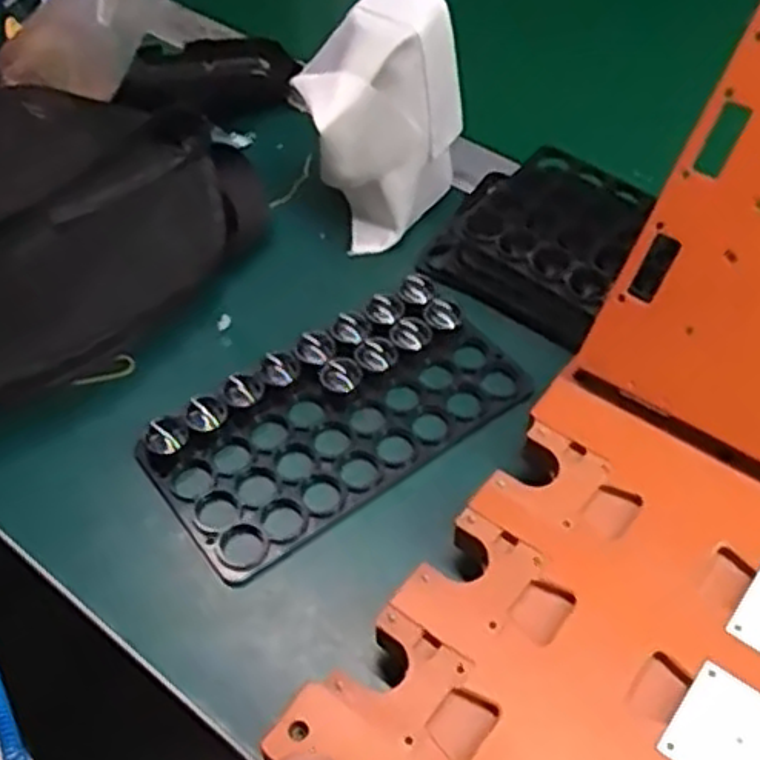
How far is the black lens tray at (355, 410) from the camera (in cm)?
47.0
